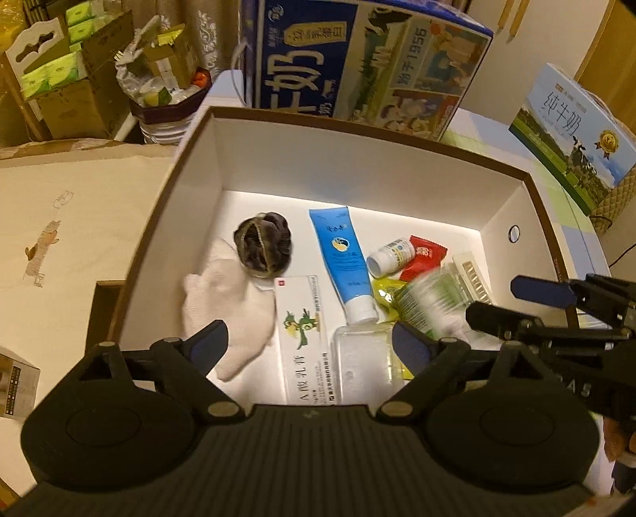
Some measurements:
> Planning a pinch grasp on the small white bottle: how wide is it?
2.8 centimetres
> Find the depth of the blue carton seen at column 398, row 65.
26.4 centimetres
